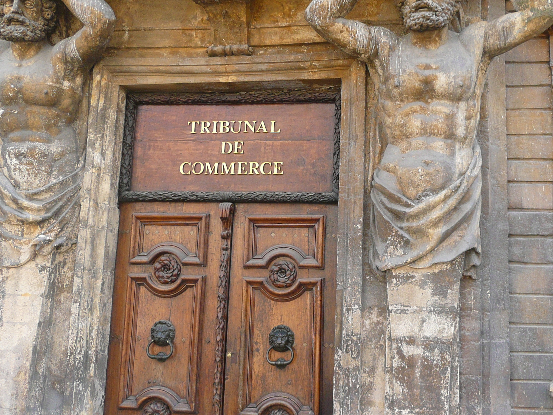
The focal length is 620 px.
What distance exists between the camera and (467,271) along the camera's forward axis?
4.18 metres

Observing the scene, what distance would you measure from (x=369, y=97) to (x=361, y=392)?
2.12 metres

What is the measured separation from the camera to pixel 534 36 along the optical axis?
4313 millimetres

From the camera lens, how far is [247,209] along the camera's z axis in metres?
4.93

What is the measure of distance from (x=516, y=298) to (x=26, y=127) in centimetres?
384

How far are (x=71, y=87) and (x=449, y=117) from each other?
2846 millimetres

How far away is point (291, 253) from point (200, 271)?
2.41 ft

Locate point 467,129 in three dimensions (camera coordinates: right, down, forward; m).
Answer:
(1.31, -0.54, 4.18)

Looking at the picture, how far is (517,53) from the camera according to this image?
459cm

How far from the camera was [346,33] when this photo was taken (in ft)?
14.0

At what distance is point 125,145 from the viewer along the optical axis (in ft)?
16.9

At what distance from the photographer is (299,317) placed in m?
4.71

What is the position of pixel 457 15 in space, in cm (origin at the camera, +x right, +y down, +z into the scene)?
(133, -141, 445)

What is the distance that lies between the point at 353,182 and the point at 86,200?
203 centimetres

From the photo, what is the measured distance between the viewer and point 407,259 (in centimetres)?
409

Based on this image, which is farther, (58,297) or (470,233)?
(58,297)

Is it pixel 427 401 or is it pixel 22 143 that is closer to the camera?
pixel 427 401

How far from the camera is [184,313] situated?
4.90m

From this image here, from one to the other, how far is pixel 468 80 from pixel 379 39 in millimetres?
683

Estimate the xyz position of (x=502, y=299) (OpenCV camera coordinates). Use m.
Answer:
(1.59, 0.65, 4.33)

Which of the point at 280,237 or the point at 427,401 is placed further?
the point at 280,237
